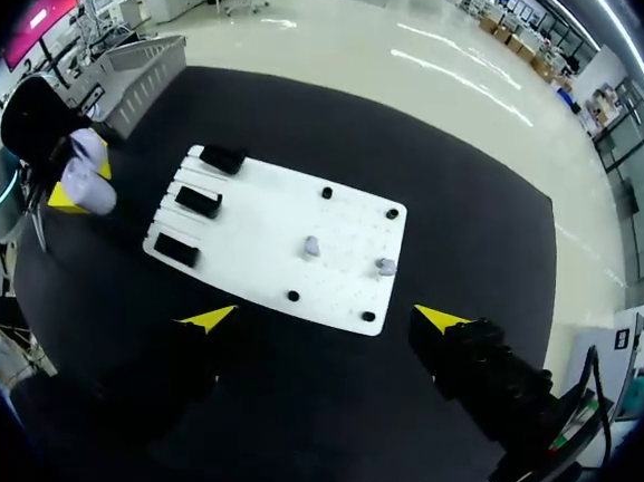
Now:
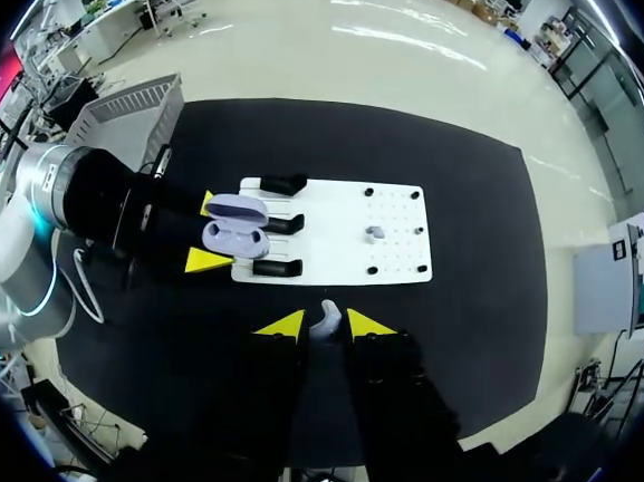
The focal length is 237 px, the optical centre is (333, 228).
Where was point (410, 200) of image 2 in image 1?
[384, 219]
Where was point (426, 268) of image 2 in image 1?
[375, 317]
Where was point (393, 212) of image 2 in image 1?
[355, 228]
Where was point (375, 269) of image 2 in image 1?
[298, 295]
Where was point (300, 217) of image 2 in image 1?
[220, 198]
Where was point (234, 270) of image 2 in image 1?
[146, 239]
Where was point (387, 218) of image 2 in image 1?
[343, 233]
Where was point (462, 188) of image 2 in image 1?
[466, 223]
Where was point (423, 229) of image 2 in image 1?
[389, 262]
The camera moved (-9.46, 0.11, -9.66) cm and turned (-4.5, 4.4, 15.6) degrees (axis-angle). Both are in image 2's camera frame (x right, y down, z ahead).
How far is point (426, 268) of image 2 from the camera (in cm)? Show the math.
Match in image 1: (375, 317)
Lens distortion: too large to triangulate
Depth ≈ 33.5 cm
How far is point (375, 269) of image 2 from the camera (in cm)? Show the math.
Match in image 1: (298, 295)
Lens distortion: small
Corrected for the turn = (298, 295) rotated by (4.5, -4.4, -15.6) degrees = (297, 285)
Disparity in x = 297 - 375 = -78 px
Pixels from centre = 297 - 333 = -36 px
Depth = (focal length * move right - pixels from centre * move ahead) / disparity = (237 * (-9.46) - (-36) * (-9.66)) / (-78) = (-2242.02 - 347.76) / (-78) = -2589.78 / (-78) = 33.2 cm
